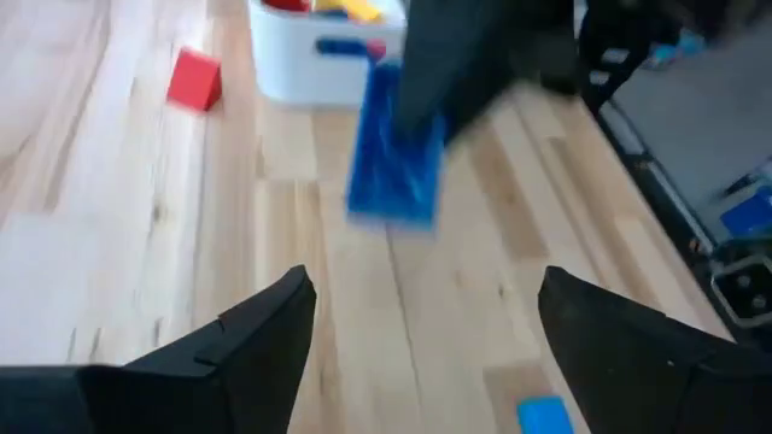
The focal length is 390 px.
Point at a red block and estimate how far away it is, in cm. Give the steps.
Position in the image: (197, 80)
Opposite edges: (189, 107), (206, 55)
Apparent size = sqrt((206 - 189)**2 + (107 - 55)**2) = 55 px
Real size ~ 4.0 cm
Depth = focal length * real size / apparent size = 390 * 4.0 / 55 = 28.4 cm
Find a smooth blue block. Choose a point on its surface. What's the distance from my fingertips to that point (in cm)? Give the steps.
Where the fingertips would meet: at (425, 289), depth ~ 11.0 cm
Smooth blue block: at (543, 415), depth ~ 21.9 cm
Forward = object depth - fingertip depth = 21.9 - 11.0 = 10.9 cm
Right of the fingertips ~ 7.7 cm
Down from the fingertips ~ 9.1 cm
Straight-line distance = sqrt(forward**2 + right**2 + down**2) = sqrt(10.9**2 + 7.7**2 + 9.1**2) = 16.2 cm
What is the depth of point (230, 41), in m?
0.346
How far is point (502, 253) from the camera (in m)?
0.296
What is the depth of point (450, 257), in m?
0.281
